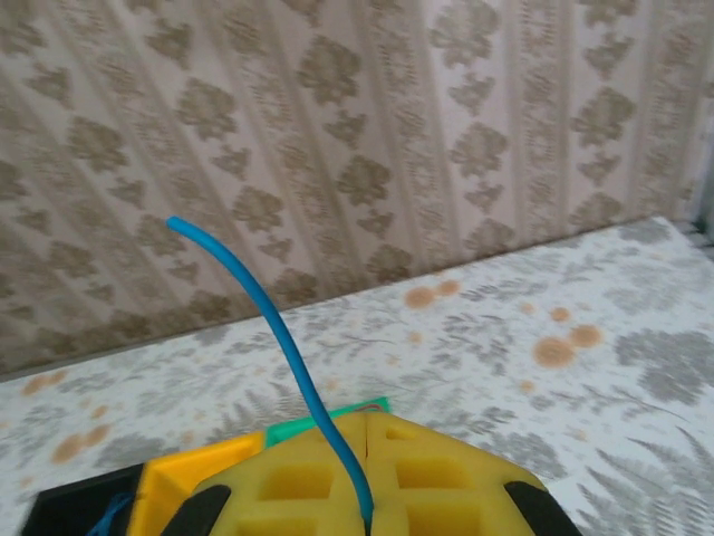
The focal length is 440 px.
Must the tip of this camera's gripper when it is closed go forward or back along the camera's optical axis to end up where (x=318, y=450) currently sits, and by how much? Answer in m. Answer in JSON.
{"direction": "back", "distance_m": 0.020}

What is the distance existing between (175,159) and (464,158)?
344mm

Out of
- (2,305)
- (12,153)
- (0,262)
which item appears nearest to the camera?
(12,153)

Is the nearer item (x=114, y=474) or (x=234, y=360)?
(x=114, y=474)

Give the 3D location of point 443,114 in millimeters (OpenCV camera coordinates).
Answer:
(93, -172, 488)

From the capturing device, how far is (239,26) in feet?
1.396

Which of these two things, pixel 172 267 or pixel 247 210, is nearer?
pixel 247 210

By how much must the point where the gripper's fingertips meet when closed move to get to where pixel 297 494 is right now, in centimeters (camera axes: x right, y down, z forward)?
(-1.2, 0.3, -2.0)

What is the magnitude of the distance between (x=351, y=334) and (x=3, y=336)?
58.2cm

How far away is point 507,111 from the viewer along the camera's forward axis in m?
0.487

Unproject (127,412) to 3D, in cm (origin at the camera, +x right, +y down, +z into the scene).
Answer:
(-31.2, 19.4, 57.9)

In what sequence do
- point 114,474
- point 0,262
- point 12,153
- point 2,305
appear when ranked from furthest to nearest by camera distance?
point 2,305
point 0,262
point 12,153
point 114,474

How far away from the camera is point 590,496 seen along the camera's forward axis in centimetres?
36.3

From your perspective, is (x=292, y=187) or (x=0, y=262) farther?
(x=0, y=262)

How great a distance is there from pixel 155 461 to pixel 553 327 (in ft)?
1.446

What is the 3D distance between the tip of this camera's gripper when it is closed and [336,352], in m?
0.471

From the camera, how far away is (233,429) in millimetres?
513

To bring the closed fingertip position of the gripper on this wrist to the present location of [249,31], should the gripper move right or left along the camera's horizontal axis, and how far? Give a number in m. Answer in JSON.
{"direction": "left", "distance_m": 0.111}

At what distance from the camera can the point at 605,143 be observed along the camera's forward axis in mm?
514

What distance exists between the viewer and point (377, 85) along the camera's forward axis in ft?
1.528

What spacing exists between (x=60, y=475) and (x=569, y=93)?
752 mm

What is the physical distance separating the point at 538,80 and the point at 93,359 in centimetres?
75.1

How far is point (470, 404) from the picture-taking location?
45.4 centimetres

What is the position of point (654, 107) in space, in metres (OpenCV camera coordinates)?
(0.333, -0.181, 0.488)

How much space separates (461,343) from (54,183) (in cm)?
53.1

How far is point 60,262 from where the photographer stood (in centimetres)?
60.6

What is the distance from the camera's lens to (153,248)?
1.950 ft
